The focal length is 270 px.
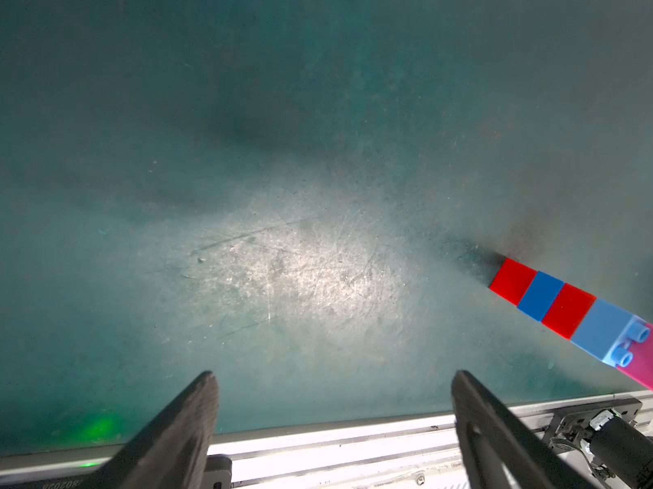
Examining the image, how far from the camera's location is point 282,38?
141 millimetres

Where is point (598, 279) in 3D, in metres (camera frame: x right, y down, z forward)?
(0.295, 0.036, 0.289)

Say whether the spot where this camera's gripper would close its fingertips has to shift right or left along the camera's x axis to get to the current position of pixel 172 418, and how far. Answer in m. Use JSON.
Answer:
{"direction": "left", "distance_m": 0.044}

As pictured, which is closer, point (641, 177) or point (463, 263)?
point (463, 263)

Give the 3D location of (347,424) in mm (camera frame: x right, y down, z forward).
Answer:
(18, 148, 243)

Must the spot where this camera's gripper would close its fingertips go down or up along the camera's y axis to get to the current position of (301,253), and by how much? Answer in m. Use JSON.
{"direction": "up", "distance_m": 0.043}

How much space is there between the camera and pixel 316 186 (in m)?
0.170

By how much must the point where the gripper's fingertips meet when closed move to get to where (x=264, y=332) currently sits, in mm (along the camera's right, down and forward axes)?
(-46, 9, 97)

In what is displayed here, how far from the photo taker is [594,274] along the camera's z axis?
283 mm

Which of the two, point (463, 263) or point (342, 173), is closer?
point (342, 173)

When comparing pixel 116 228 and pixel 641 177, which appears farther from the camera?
pixel 641 177

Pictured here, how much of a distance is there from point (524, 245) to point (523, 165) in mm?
70

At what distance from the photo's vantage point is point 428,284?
222 mm

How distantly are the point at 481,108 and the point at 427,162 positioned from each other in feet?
0.170

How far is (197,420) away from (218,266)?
0.096 m

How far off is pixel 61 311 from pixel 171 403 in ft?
0.407

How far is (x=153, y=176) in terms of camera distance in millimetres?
145

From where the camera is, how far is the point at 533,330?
0.282m

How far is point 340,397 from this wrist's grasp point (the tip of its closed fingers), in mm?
155

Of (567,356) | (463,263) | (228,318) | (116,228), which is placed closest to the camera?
(116,228)

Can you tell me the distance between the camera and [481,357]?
0.888 ft

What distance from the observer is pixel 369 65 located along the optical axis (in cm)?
15.7

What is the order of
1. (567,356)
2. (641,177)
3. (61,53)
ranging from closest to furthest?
(61,53), (641,177), (567,356)

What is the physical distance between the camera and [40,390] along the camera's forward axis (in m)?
0.164

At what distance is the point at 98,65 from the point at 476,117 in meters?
0.217

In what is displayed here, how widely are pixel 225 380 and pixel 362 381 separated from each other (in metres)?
0.110

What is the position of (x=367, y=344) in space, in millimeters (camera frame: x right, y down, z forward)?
(34, 76, 223)
